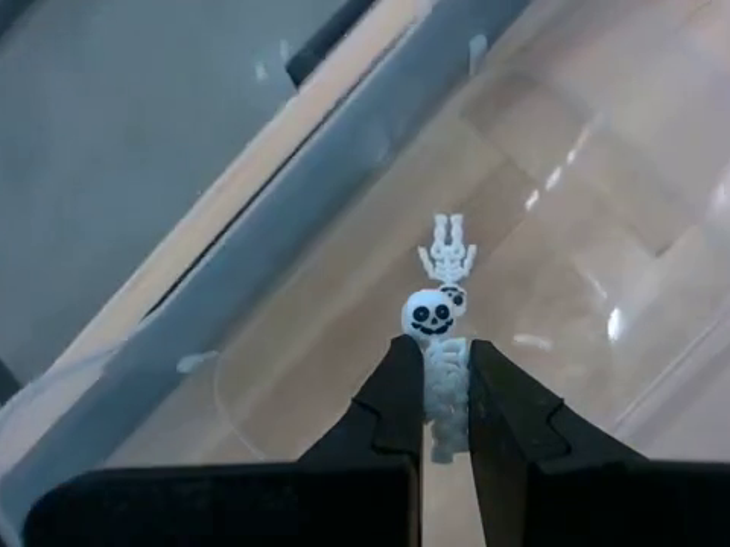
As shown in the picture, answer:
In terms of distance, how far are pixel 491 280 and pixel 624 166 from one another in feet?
0.20

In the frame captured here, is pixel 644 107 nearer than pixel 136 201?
Yes

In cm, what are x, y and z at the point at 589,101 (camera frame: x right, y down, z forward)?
(8.0, -6.2, 17.0)

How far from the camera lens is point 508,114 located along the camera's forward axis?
17.5 cm

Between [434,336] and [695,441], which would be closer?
[434,336]

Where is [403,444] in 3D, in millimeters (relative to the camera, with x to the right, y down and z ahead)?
(5, 22, 63)

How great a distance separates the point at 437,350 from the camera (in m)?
0.10

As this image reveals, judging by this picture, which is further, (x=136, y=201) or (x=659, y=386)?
(x=136, y=201)

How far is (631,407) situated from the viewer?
165 mm

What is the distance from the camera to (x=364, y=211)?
18.4 cm

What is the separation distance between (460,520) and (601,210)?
122 millimetres

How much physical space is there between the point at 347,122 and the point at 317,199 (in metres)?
0.03

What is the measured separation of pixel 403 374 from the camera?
8.7 cm

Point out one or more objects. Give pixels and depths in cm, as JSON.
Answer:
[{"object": "tiny white skeleton trinket", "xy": [437, 365], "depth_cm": 9.8}]

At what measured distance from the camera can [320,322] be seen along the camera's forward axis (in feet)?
0.61

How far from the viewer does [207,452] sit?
0.19 metres

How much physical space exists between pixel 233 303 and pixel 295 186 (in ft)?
0.16

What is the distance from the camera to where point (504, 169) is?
17.5 centimetres
